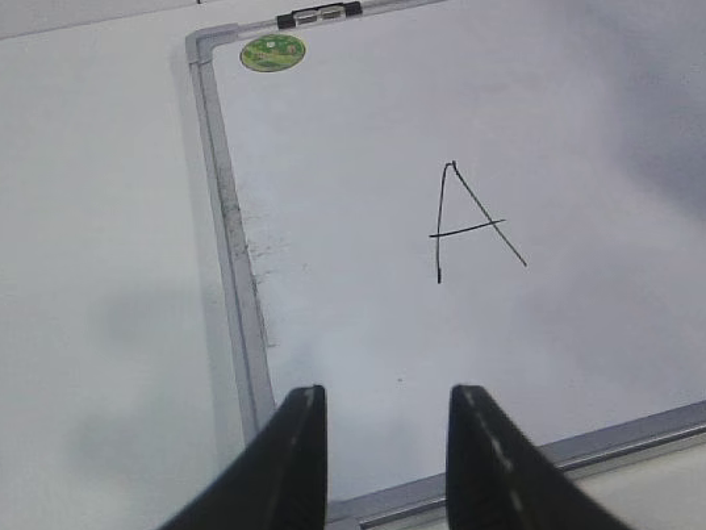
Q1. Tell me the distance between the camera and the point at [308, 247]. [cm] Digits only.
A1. 41

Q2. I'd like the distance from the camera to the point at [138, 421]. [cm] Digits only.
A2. 35

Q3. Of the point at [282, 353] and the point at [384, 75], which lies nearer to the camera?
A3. point at [282, 353]

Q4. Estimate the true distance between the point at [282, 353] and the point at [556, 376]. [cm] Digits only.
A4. 15

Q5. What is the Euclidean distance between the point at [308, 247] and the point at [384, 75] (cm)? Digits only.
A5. 19

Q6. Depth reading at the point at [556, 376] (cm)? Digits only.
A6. 34

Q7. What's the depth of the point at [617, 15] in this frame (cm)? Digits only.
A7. 55

